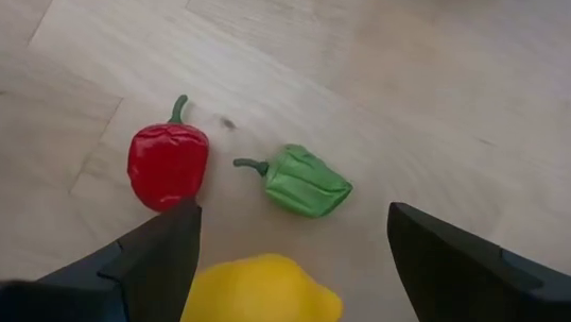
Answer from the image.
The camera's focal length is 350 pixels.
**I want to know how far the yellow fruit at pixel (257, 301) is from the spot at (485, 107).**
about 128 millimetres

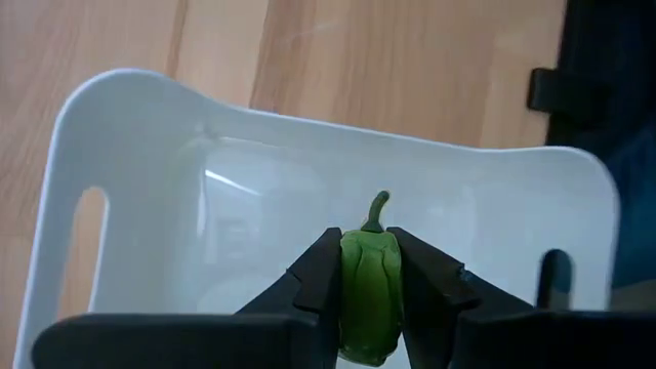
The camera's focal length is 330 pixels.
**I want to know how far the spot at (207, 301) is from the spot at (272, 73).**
about 132 millimetres

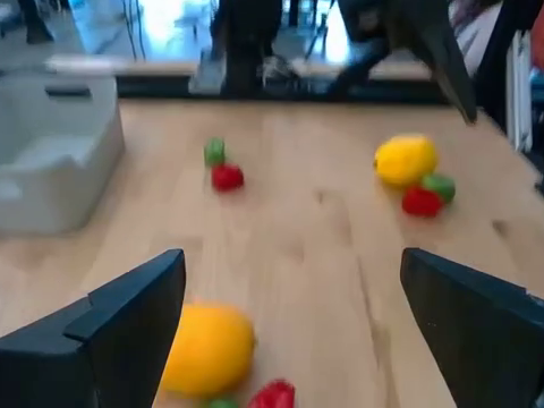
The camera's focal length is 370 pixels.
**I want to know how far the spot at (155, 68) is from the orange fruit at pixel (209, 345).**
about 557 millimetres

